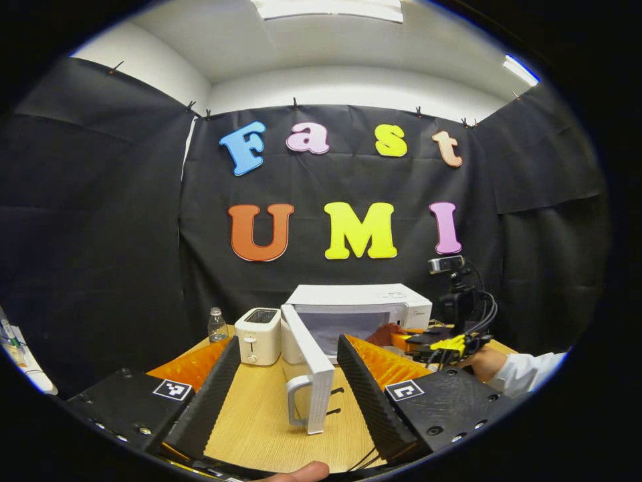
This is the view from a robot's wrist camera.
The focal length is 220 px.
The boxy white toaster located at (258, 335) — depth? 507 mm
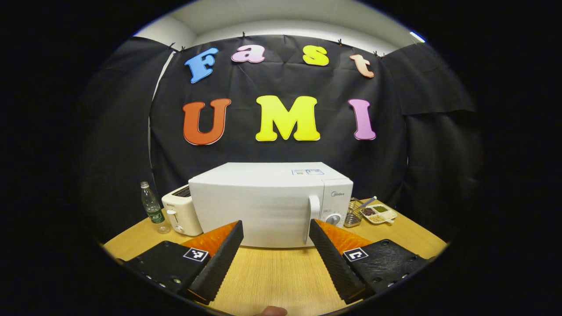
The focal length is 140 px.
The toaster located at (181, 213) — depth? 308 mm
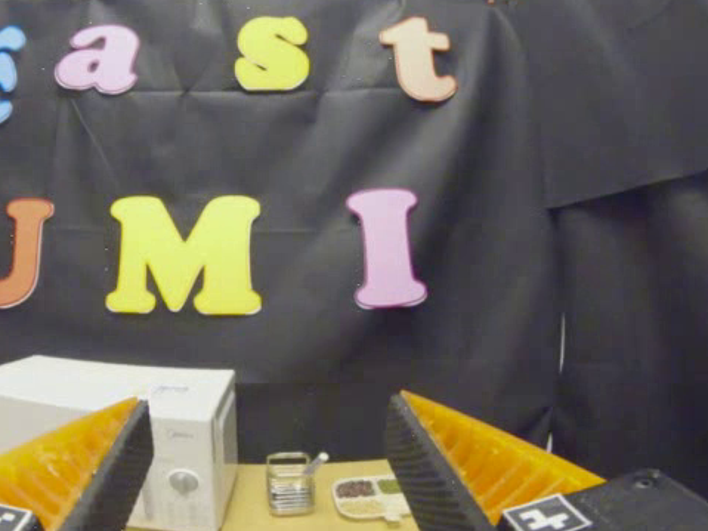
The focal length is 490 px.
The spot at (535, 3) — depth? 1126 mm
